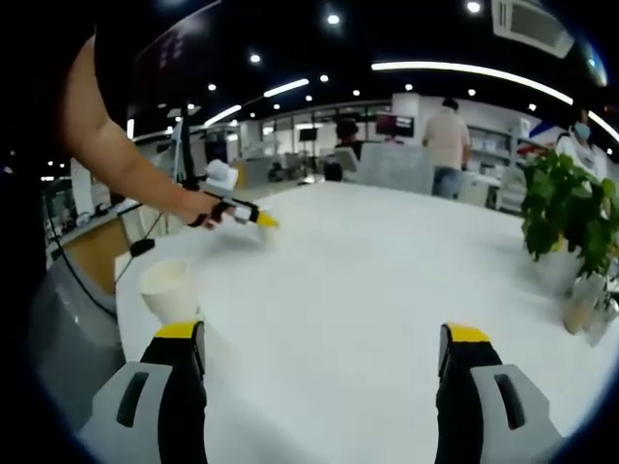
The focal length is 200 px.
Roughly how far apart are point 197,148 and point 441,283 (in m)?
6.695

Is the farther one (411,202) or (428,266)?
(411,202)

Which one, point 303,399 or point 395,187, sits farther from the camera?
point 395,187

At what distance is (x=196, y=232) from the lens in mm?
581

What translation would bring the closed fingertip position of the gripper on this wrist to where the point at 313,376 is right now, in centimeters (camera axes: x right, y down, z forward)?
(-1.7, 10.1, 5.9)

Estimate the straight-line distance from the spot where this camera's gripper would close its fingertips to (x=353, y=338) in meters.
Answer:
0.137

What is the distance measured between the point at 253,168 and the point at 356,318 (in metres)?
5.655

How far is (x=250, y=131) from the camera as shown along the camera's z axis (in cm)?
535.0

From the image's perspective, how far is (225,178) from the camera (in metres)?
0.388

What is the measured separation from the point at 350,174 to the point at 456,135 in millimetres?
1341

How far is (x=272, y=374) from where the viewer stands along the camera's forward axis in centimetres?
18.8

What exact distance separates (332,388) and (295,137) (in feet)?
21.133

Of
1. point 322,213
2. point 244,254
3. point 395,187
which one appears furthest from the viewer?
point 395,187

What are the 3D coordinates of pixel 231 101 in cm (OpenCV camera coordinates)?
(-245.4, -376.6, 446.5)

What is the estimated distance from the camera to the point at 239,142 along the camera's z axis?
212.35 inches

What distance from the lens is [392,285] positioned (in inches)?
12.99

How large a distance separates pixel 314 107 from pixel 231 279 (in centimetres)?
637.9

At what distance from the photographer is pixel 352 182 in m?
2.266

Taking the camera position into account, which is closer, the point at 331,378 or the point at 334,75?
the point at 331,378

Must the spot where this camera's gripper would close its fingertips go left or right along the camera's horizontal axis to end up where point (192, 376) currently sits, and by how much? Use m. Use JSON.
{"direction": "left", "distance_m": 0.063}

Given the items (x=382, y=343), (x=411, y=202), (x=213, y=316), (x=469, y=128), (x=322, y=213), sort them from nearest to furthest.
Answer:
(x=382, y=343), (x=213, y=316), (x=322, y=213), (x=411, y=202), (x=469, y=128)

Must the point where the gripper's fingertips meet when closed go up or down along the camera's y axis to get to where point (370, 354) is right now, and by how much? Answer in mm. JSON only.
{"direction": "down", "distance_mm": 88}

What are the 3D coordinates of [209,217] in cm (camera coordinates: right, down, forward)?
(-24.1, -4.0, 40.3)

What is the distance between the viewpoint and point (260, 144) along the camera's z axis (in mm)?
5565

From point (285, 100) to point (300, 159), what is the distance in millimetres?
2001

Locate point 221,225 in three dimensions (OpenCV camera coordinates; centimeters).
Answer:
(-32.1, -3.1, 62.4)

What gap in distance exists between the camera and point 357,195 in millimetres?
929
